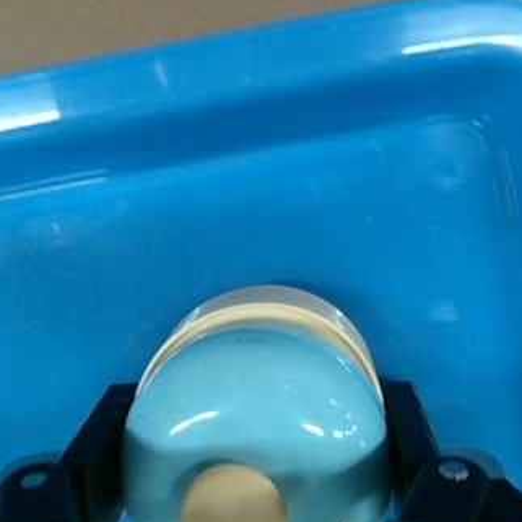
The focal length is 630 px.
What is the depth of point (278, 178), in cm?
15.7
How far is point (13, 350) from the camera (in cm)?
16.1
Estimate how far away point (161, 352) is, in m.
0.144
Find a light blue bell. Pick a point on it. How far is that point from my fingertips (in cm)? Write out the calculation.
Where the fingertips would meet: pixel (260, 408), depth ≈ 16.4 cm
Light blue bell: pixel (259, 425), depth ≈ 12.4 cm
Ahead = object depth - fingertip depth = 12.4 - 16.4 = -4.0 cm
Right of the fingertips ≈ 0.3 cm
Down from the fingertips ≈ -1.1 cm
Total distance = √(ahead² + right² + down²) = √((-4.0)² + 0.3² + (-1.1)²) = 4.2 cm
